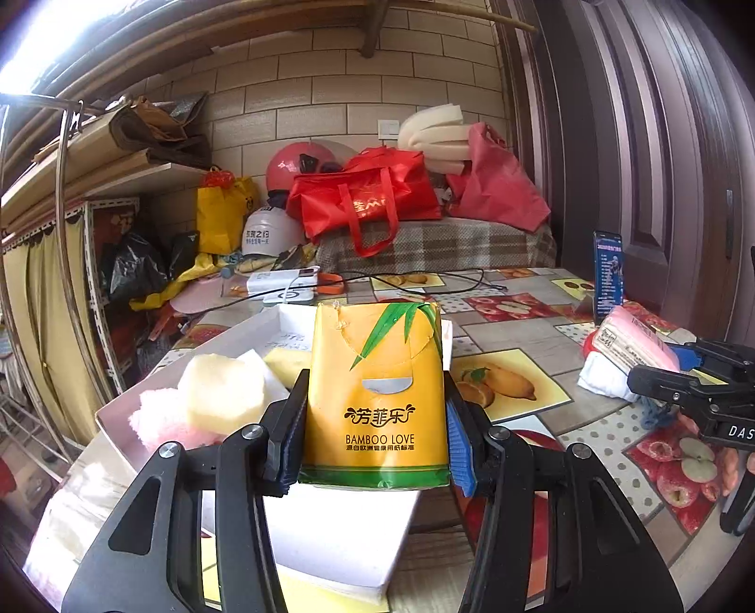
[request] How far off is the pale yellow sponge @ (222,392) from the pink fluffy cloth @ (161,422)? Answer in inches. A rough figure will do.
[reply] 2
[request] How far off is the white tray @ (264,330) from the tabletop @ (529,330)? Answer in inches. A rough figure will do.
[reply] 15
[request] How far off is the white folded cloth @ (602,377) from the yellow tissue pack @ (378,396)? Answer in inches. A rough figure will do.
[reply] 11
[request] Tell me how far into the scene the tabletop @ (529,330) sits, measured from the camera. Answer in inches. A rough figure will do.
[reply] 16
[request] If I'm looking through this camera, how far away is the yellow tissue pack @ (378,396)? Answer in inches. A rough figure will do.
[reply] 4
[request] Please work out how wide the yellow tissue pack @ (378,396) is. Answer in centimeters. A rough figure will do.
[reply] 5
